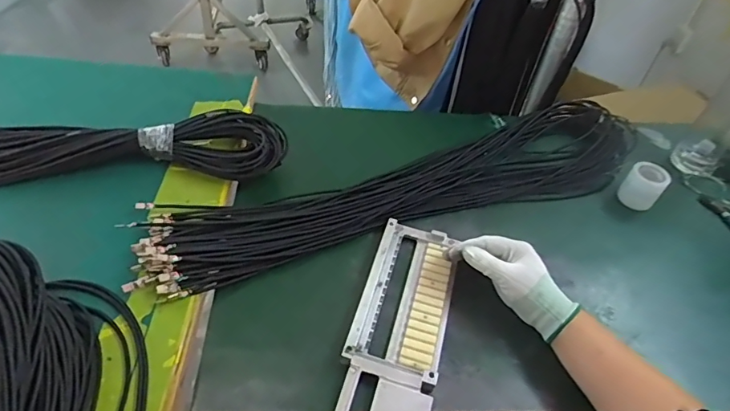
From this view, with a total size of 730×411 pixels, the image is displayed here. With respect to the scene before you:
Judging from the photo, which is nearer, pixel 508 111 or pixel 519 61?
pixel 519 61

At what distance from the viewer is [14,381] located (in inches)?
13.91

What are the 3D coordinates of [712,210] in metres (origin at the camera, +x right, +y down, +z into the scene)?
(0.523, 0.008, 0.719)

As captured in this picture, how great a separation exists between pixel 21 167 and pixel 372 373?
50.0 centimetres

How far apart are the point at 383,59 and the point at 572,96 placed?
127.7cm

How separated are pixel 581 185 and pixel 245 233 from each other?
0.50 meters

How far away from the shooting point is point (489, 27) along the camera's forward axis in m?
0.81

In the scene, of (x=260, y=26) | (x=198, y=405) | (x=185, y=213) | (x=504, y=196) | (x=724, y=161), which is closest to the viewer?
(x=198, y=405)

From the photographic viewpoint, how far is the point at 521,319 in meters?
0.55

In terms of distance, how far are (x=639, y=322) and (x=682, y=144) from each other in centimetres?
38.8

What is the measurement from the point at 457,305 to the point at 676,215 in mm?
392

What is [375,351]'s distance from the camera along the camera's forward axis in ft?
1.66

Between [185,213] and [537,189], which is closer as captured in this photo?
[185,213]

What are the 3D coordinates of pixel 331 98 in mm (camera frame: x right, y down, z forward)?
(-105, -336, 1495)

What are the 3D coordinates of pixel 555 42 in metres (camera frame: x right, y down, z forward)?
(0.299, -0.255, 0.750)

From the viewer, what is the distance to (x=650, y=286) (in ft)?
1.99

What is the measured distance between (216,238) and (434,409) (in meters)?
0.31

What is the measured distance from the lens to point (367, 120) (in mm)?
767

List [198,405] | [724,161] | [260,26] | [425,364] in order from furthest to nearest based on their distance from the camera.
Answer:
[260,26] > [724,161] > [425,364] > [198,405]

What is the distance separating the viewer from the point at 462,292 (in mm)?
572

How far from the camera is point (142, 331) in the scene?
484 millimetres

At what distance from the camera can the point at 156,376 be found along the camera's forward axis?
0.46 metres

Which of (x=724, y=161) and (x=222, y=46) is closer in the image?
(x=724, y=161)
